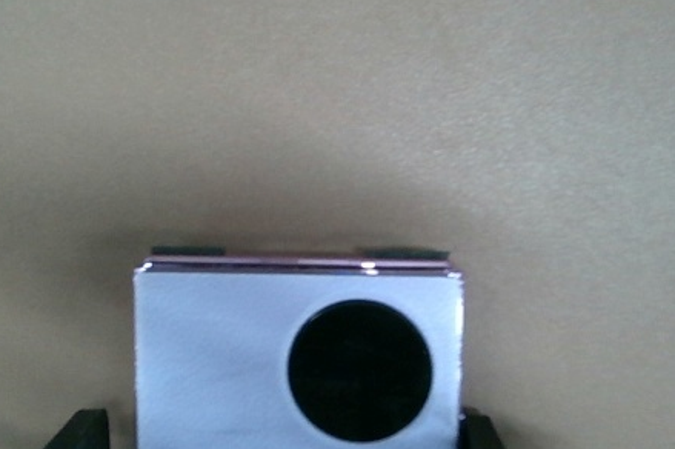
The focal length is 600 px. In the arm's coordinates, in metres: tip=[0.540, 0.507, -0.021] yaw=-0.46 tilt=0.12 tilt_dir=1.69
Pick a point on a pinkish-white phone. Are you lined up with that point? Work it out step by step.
Pinkish-white phone: pixel (295, 415)
Spot straight below the gripper: (289, 426)
Offset right in the image ≈ 0.006 m
Offset up in the image ≈ 0.015 m
Image right, in the arm's axes = (cos(yaw), sin(yaw)) = (cos(-0.46), sin(-0.46)) = (0.896, -0.444)
Image up, in the arm's axes = (-sin(yaw), cos(yaw)) = (0.444, 0.896)
Move = offset right × image right + offset up × image up = 0.006 × (0.896, -0.444) + 0.015 × (0.444, 0.896) = (0.012, 0.011) m
Goal = tip + move = (0.540, 0.507) + (0.012, 0.011) = (0.552, 0.518) m
Length of the move = √(0.012² + 0.011²) = 0.016 m
Lined up (within 0.02 m)? 0.016 < 0.02, so yes
